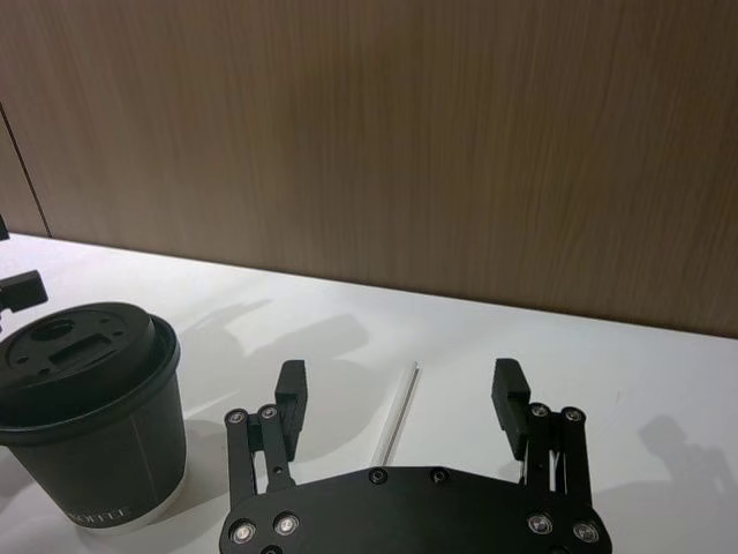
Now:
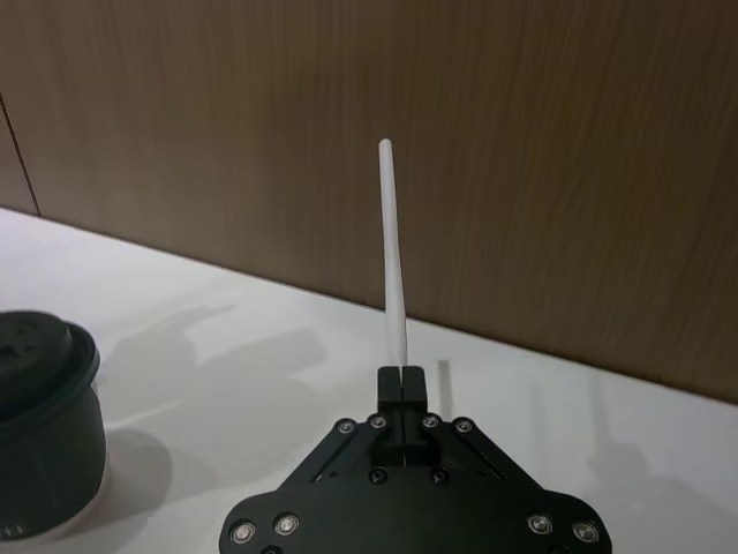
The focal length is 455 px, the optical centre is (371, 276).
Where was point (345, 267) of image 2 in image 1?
[371, 253]
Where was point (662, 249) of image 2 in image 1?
[679, 202]
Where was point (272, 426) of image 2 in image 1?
[331, 404]
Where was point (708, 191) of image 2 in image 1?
[719, 141]
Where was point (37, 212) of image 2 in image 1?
[48, 234]
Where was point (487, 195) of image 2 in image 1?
[508, 168]
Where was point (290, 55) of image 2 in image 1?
[307, 51]
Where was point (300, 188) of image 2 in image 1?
[322, 180]
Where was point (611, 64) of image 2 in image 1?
[621, 31]
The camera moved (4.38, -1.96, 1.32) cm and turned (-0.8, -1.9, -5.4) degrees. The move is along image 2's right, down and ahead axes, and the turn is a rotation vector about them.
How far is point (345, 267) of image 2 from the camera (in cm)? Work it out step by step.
Match in image 1: (371, 253)
Lens distortion: small
Corrected for the turn = (371, 253) rotated by (0.8, 1.9, 5.4) degrees = (389, 247)
Parallax in x = 389 − 345 = 44 px
Pixels from centre = 389 − 371 = 18 px
Depth = (focal length × move right − pixels from centre × move ahead) / parallax = (455 × 4.38 − 18 × 1.32) / 44 = (1992.9 − 23.76) / 44 = 1969.14 / 44 = 44.8 cm
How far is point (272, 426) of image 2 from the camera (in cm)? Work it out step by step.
Match in image 1: (331, 404)
Lens distortion: small
Corrected for the turn = (331, 404) rotated by (0.8, 1.9, 5.4) degrees = (335, 393)
Parallax in x = 335 − 272 = 63 px
Pixels from centre = 335 − 371 = -36 px
Depth = (focal length × move right − pixels from centre × move ahead) / parallax = (455 × 4.38 − (-36) × 1.32) / 63 = (1992.9 − (-47.52)) / 63 = 2040.42 / 63 = 32.4 cm
